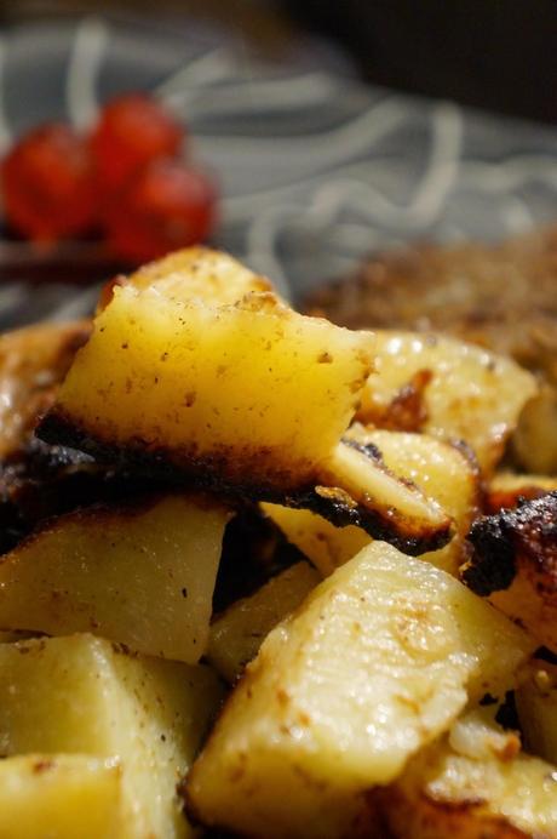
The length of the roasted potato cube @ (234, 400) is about 3.0 cm.
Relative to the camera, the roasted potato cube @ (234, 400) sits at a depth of 12.1 cm.
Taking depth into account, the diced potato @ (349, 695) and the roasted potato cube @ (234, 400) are 2.3 cm apart.
